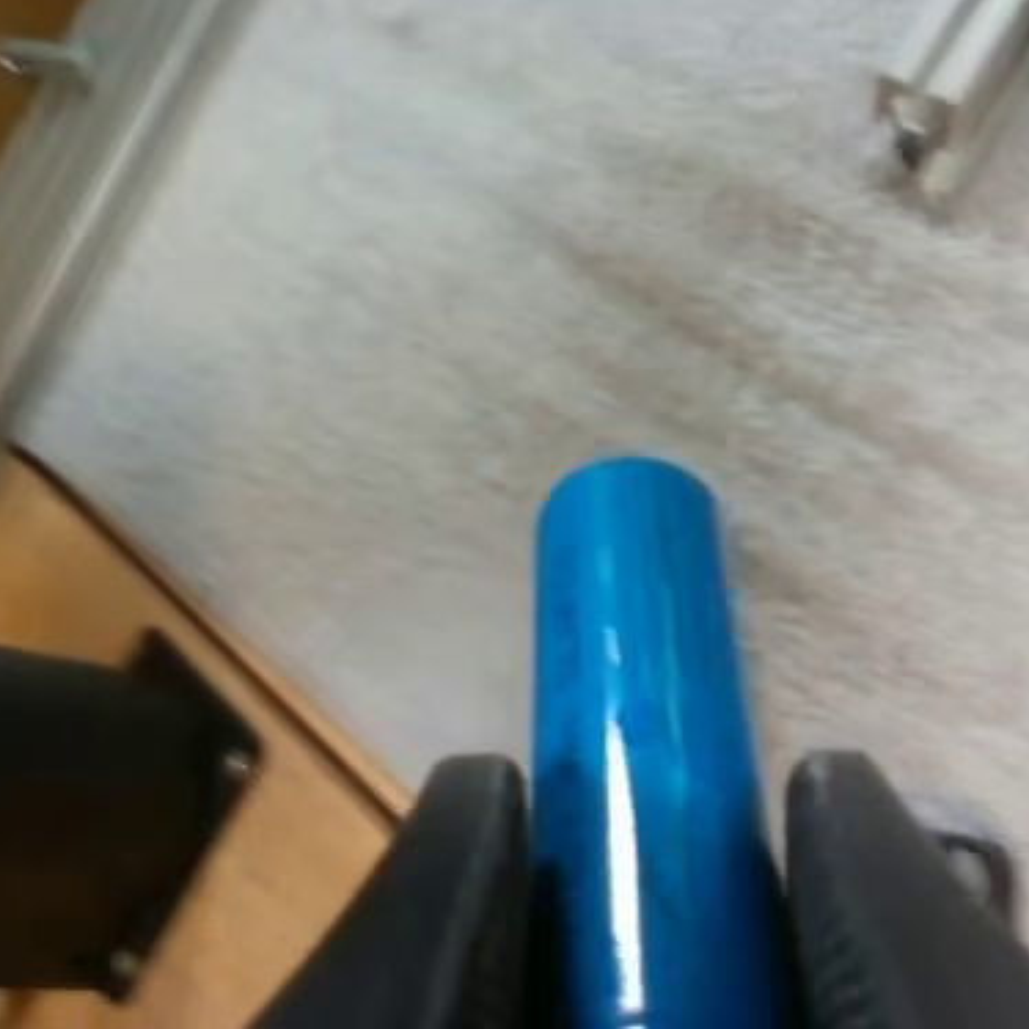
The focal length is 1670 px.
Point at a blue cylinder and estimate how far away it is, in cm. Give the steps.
Pixel: (650, 857)
Opposite edges: (534, 755), (750, 739)
Size in pixels = √((750 − 534)² + (755 − 739)²) = 217 px
Real size ≈ 1.5 cm
Depth = focal length × real size / size in pixels = 1670 × 1.5 / 217 = 11.5 cm
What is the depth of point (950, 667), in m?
0.38
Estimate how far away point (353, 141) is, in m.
0.57
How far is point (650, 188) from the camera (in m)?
0.48
